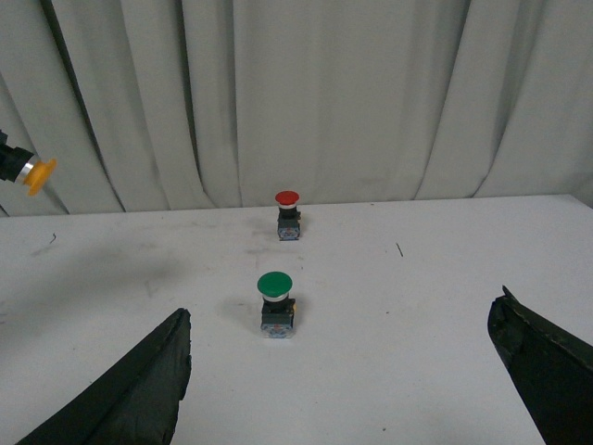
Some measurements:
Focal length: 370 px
greater camera distance (the surface at (141,405), the surface at (264,286)): the surface at (264,286)
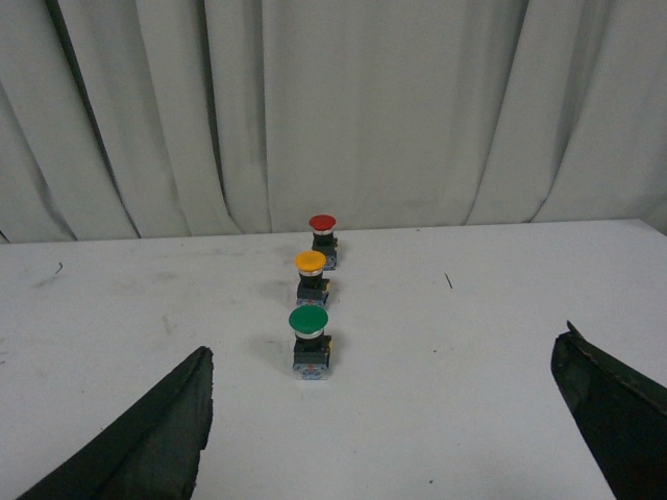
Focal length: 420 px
greater camera distance (the surface at (158,30), the surface at (639,210)): the surface at (639,210)
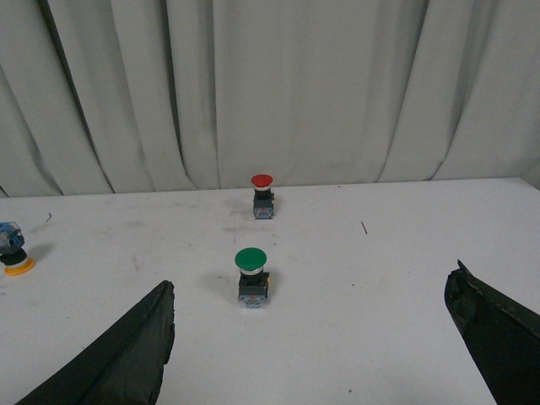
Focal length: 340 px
greater camera distance (the surface at (481,174), the surface at (4,78)): the surface at (481,174)
